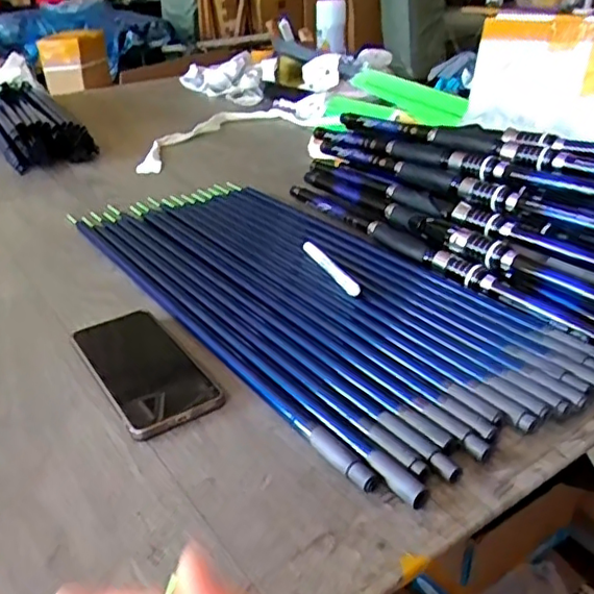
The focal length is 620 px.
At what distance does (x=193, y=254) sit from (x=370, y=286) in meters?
0.213

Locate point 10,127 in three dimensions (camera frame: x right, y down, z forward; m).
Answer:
(-0.488, -0.289, 1.061)

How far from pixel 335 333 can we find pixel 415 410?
0.117m

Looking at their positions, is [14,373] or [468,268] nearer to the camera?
[14,373]

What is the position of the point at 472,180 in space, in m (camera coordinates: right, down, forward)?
(0.194, -0.129, 0.690)

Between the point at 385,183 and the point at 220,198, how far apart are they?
0.236 m

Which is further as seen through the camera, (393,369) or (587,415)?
(393,369)

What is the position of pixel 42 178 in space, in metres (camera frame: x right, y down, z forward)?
(-0.407, -0.189, 0.994)

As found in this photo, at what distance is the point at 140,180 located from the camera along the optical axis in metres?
0.971

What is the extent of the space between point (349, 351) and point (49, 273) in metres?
0.372

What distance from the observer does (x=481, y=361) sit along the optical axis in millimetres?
510

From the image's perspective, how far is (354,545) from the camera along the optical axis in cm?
36.5

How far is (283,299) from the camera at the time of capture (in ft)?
1.980

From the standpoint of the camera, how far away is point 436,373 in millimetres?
497

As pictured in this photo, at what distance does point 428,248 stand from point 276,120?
0.746 m

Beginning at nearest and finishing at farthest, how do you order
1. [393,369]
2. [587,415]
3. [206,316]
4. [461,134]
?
[587,415] < [393,369] < [206,316] < [461,134]

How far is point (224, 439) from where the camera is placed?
45.1 centimetres

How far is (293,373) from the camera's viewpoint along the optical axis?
499 mm

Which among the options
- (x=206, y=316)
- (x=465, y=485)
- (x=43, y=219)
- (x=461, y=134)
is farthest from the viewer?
(x=43, y=219)

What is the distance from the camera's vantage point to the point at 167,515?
390mm

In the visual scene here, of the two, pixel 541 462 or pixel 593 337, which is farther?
pixel 593 337

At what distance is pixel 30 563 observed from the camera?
367mm

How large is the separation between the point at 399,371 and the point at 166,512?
21.1 cm
